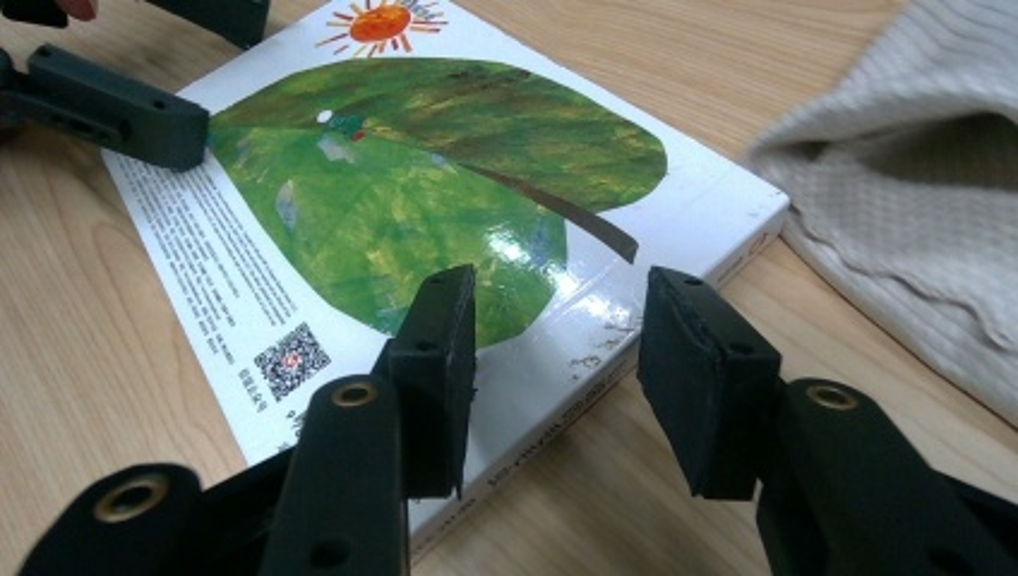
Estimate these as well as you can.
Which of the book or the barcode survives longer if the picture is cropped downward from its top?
The barcode.
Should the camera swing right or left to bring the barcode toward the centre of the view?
Left.
